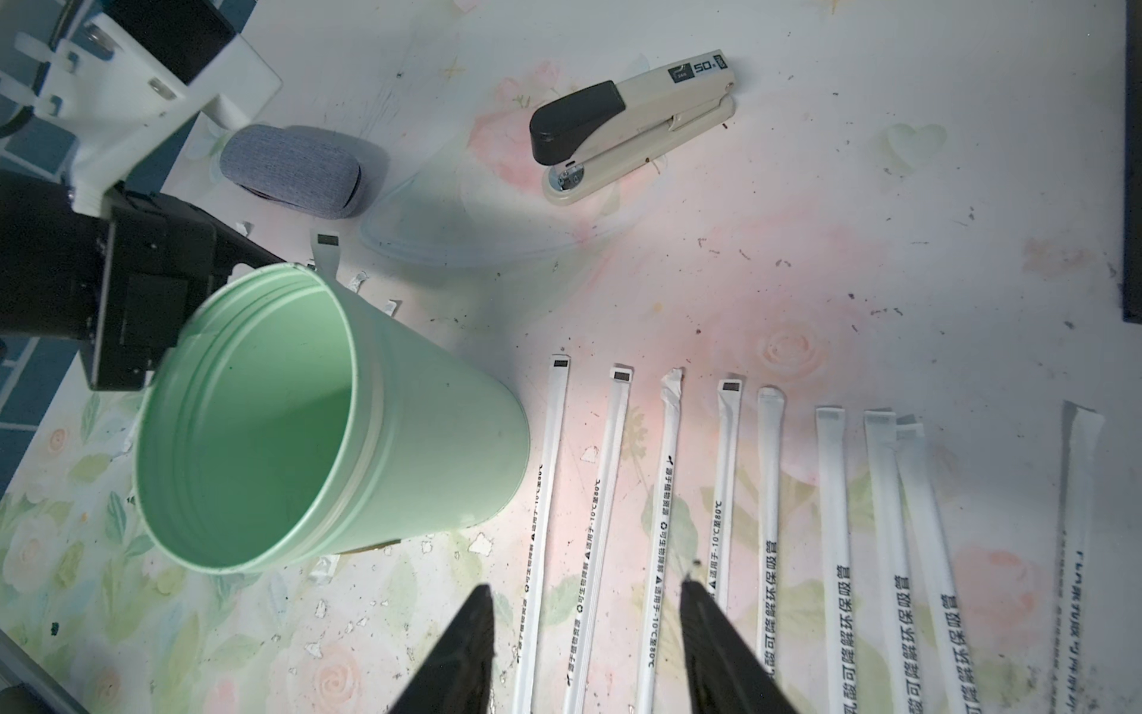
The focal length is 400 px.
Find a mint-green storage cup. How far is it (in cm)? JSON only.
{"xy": [275, 459], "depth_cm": 21.1}
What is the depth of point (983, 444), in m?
0.22
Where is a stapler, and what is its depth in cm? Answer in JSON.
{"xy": [604, 130], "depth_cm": 27.9}
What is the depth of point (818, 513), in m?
0.23
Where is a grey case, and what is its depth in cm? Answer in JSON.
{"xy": [287, 167], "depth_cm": 36.3}
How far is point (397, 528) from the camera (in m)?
0.18
